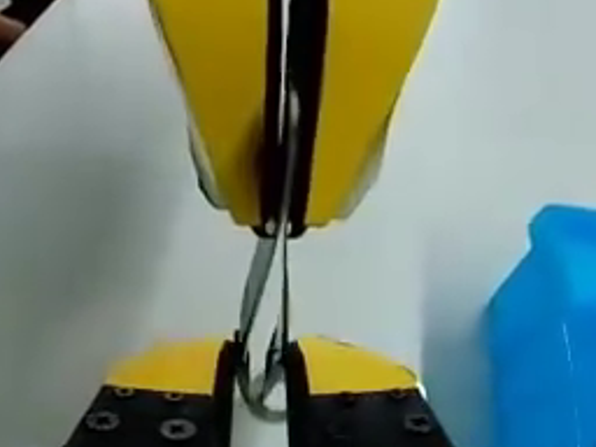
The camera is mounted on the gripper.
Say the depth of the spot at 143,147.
21.4 centimetres

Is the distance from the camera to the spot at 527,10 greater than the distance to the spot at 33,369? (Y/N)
Y

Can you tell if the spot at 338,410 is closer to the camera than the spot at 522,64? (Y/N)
Y

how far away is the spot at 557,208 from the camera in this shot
15.4 centimetres

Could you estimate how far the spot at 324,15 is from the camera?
6.9 centimetres

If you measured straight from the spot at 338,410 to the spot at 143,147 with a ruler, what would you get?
16.5 centimetres

